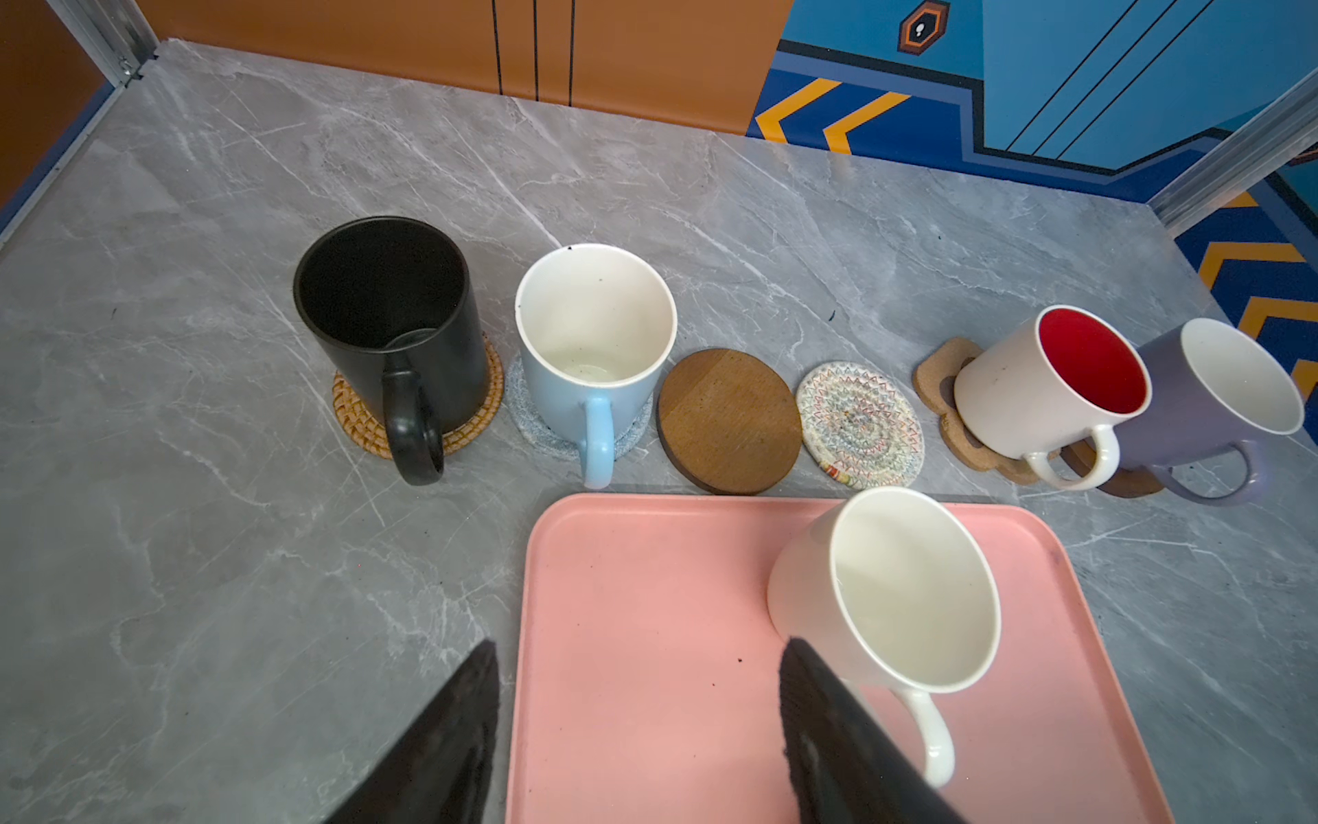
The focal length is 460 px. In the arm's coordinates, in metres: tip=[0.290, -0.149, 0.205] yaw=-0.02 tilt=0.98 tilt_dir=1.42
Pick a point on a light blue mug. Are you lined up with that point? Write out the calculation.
Light blue mug: pixel (597, 310)
Going straight down, the gripper lands at: (572, 676)
Gap right in the image ≈ -0.003 m
Gap up in the image ≈ 0.187 m
Image right, in the arm's axes = (cos(yaw), sin(yaw)) = (cos(-0.02), sin(-0.02)) = (1.000, -0.020)
Image up, in the arm's axes = (-sin(yaw), cos(yaw)) = (0.020, 1.000)
Move = gap right * image right + gap up * image up = -0.003 * (1.000, -0.020) + 0.187 * (0.020, 1.000) = (0.001, 0.187) m
Goal = tip + move = (0.290, -0.149) + (0.001, 0.187) = (0.291, 0.038) m
Length of the move = sqrt(0.001^2 + 0.187^2) = 0.187 m
Lined up (within 0.02 m)? 0.187 >= 0.02, so no
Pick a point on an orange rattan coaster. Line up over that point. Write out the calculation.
Orange rattan coaster: pixel (364, 427)
Going straight down, the gripper lands at: (572, 676)
Gap right in the image ≈ -0.141 m
Gap up in the image ≈ 0.130 m
Image right, in the arm's axes = (cos(yaw), sin(yaw)) = (cos(-0.02), sin(-0.02)) = (1.000, -0.020)
Image up, in the arm's axes = (-sin(yaw), cos(yaw)) = (0.020, 1.000)
Move = gap right * image right + gap up * image up = -0.141 * (1.000, -0.020) + 0.130 * (0.020, 1.000) = (-0.138, 0.133) m
Goal = tip + move = (0.290, -0.149) + (-0.138, 0.133) = (0.152, -0.016) m
Length of the move = sqrt((-0.138)^2 + 0.133^2) = 0.192 m
Lined up before moving (within 0.02 m)? 0.192 >= 0.02, so no
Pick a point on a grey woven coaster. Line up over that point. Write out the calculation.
Grey woven coaster: pixel (551, 448)
Going straight down, the gripper lands at: (572, 676)
Gap right in the image ≈ -0.024 m
Gap up in the image ≈ 0.126 m
Image right, in the arm's axes = (cos(yaw), sin(yaw)) = (cos(-0.02), sin(-0.02)) = (1.000, -0.020)
Image up, in the arm's axes = (-sin(yaw), cos(yaw)) = (0.020, 1.000)
Move = gap right * image right + gap up * image up = -0.024 * (1.000, -0.020) + 0.126 * (0.020, 1.000) = (-0.021, 0.126) m
Goal = tip + move = (0.290, -0.149) + (-0.021, 0.126) = (0.269, -0.023) m
Length of the move = sqrt((-0.021)^2 + 0.126^2) = 0.128 m
Lined up before moving (within 0.02 m)? 0.128 >= 0.02, so no
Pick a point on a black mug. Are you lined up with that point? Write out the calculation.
Black mug: pixel (382, 281)
Going straight down, the gripper lands at: (572, 676)
Gap right in the image ≈ -0.129 m
Gap up in the image ≈ 0.191 m
Image right, in the arm's axes = (cos(yaw), sin(yaw)) = (cos(-0.02), sin(-0.02)) = (1.000, -0.020)
Image up, in the arm's axes = (-sin(yaw), cos(yaw)) = (0.020, 1.000)
Move = gap right * image right + gap up * image up = -0.129 * (1.000, -0.020) + 0.191 * (0.020, 1.000) = (-0.125, 0.194) m
Goal = tip + move = (0.290, -0.149) + (-0.125, 0.194) = (0.165, 0.045) m
Length of the move = sqrt((-0.125)^2 + 0.194^2) = 0.231 m
Lined up (within 0.02 m)? 0.231 >= 0.02, so no
